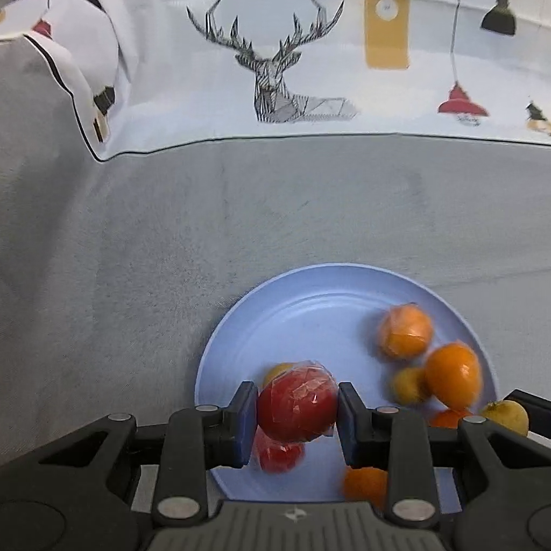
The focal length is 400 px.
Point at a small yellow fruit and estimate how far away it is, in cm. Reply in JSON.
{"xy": [410, 388], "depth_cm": 25.0}
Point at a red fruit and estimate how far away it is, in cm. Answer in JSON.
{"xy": [297, 407], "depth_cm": 13.2}
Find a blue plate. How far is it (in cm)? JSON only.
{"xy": [324, 312], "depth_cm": 29.1}
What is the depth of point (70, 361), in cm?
25.6
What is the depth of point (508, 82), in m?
0.484
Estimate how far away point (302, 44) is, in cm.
44.1
